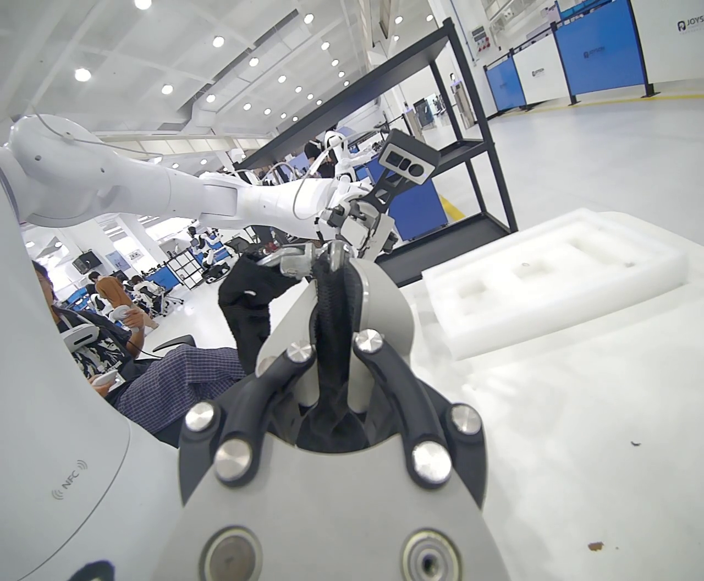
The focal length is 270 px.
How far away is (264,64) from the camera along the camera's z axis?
197.48 inches

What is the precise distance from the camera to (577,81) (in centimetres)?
276.1

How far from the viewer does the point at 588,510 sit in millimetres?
181

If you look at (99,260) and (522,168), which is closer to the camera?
(522,168)

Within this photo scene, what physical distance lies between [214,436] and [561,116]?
4.543 m

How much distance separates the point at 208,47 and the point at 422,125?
391.9 cm

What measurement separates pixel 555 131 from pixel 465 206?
5.259 feet

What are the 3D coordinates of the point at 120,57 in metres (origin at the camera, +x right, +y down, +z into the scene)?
(-3.033, -3.199, 3.431)

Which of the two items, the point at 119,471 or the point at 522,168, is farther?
the point at 522,168

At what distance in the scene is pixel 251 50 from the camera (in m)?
4.889

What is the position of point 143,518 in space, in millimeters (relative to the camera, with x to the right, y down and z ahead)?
(-212, 261, 273)

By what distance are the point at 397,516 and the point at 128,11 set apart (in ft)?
16.865

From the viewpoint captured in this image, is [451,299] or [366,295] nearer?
[366,295]

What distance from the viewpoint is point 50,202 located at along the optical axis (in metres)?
0.319

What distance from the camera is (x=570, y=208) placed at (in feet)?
4.869

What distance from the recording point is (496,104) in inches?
172.17

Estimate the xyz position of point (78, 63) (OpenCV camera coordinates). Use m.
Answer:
(-3.374, -2.903, 3.116)

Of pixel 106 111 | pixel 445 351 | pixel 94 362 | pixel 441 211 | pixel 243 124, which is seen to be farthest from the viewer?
pixel 243 124

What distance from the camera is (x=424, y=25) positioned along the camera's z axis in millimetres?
4888

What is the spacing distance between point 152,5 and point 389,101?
3770mm

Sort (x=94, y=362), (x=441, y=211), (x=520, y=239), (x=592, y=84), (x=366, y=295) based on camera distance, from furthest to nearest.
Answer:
(x=592, y=84) > (x=441, y=211) > (x=94, y=362) > (x=520, y=239) > (x=366, y=295)

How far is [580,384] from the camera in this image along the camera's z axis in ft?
0.846

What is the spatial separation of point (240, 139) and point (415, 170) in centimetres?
630.4
